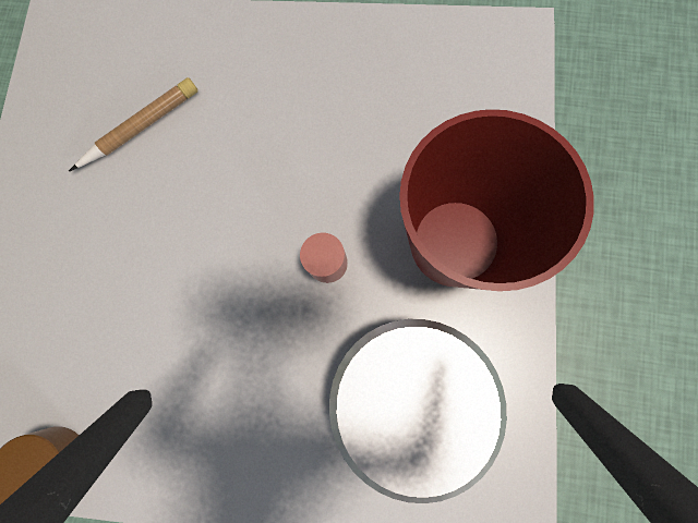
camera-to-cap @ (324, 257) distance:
8.5 inches.
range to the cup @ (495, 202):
8.8 inches.
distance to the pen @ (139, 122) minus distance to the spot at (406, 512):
1.6 inches.
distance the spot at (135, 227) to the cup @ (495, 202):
8.5 inches.
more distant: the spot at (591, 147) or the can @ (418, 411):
The spot at (591, 147).
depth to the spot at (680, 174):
9.5 inches.
